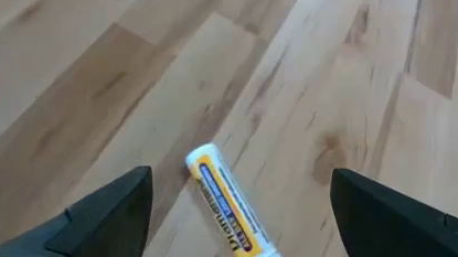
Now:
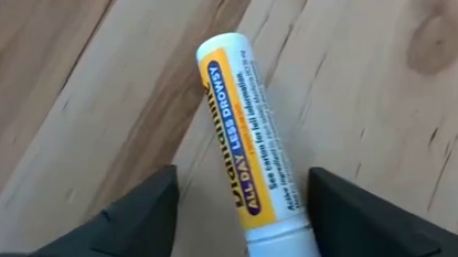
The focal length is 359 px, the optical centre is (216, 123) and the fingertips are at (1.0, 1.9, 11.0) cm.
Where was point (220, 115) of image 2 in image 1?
[213, 195]
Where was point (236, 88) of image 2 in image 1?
[221, 179]
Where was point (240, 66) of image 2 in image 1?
[219, 165]
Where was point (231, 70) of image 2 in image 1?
[215, 168]
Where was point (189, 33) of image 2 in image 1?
[182, 138]
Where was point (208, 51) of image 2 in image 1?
[198, 156]
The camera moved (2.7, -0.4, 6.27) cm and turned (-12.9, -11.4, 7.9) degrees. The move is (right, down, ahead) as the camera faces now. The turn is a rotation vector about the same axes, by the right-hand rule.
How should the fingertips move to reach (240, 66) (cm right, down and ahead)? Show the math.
Same point in image 1: (219, 165)
Lens distortion: small
Corrected for the turn = (219, 165) rotated by (12.9, 11.4, -7.9) degrees = (292, 78)
Parallax in x = 292 − 240 = 52 px
Pixels from centre = 292 − 216 = 76 px
Depth = (focal length × move right − pixels from centre × move ahead) ÷ parallax = (359 × 2.7 − 76 × 6.27) ÷ 52 = (969.3 − 476.52) ÷ 52 = 492.78 ÷ 52 = 9.5 cm
Right of the camera = (x − centre x) × depth ÷ focal length = (240 − 216) × 9.5 ÷ 359 = 0.6 cm
Down from the camera = (y − centre y) × depth ÷ focal length = (66 − 123) × 9.5 ÷ 359 = -1.5 cm
From the fingertips = (right, down, depth) − fingertips = (0.6, -1.5, 9.5) − (1.0, 1.9, 11.0) = (-0.4, -3.4, -1.5) cm
Between the fingers? no
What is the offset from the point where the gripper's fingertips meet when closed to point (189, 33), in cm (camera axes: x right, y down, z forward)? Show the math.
Same point in image 1: (182, 138)
Lens distortion: small
Corrected for the turn = (182, 138) rotated by (12.9, 11.4, -7.9) degrees = (251, 56)
Parallax in x = 251 − 189 = 62 px
Pixels from centre = 251 − 216 = 35 px
Depth = (focal length × move right − pixels from centre × move ahead) ÷ parallax = (359 × 2.7 − 35 × 6.27) ÷ 62 = (969.3 − 219.45) ÷ 62 = 749.85 ÷ 62 = 12.1 cm
Right of the camera = (x − centre x) × depth ÷ focal length = (189 − 216) × 12.1 ÷ 359 = -0.9 cm
Down from the camera = (y − centre y) × depth ÷ focal length = (33 − 123) × 12.1 ÷ 359 = -3.0 cm
From the fingertips = (right, down, depth) − fingertips = (-0.9, -3.0, 12.1) − (1.0, 1.9, 11.0) = (-1.9, -4.9, 1.1) cm
Between the fingers? no
